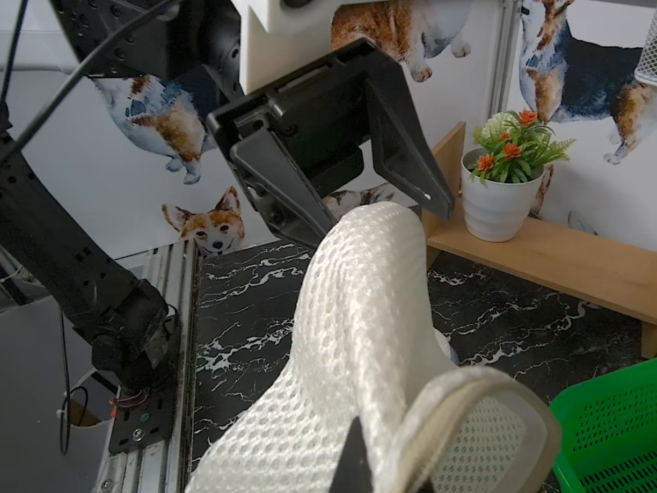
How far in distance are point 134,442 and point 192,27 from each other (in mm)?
462

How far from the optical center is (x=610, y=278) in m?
0.48

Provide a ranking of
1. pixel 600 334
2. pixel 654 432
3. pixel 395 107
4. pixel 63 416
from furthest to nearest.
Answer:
pixel 63 416, pixel 600 334, pixel 654 432, pixel 395 107

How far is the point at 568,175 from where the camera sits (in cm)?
65.7

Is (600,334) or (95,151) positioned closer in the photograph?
(600,334)

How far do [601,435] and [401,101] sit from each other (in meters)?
0.43

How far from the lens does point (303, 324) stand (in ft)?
0.40

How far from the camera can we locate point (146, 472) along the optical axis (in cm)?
47.5

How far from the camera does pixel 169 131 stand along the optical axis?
2.303 ft

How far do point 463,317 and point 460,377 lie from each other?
0.53m

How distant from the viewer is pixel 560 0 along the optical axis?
22.78 inches

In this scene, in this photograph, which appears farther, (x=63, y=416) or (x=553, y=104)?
(x=553, y=104)

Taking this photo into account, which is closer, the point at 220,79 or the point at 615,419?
the point at 220,79

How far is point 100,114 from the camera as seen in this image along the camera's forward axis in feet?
2.19

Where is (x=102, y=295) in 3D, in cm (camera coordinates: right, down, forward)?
(-26.5, 5.3, 48.2)

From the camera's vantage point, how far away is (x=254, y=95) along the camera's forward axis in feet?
0.66

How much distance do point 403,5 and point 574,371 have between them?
65.2 centimetres

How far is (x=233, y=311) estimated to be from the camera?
657 mm

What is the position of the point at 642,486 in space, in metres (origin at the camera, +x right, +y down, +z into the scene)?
(0.346, 0.247, 0.359)

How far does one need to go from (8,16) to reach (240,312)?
0.45 metres

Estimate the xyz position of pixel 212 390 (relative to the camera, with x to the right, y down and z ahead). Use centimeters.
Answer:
(-15.7, 18.7, 54.8)

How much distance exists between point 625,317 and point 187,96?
2.683ft

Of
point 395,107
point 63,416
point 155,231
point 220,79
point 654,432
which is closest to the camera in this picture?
point 395,107
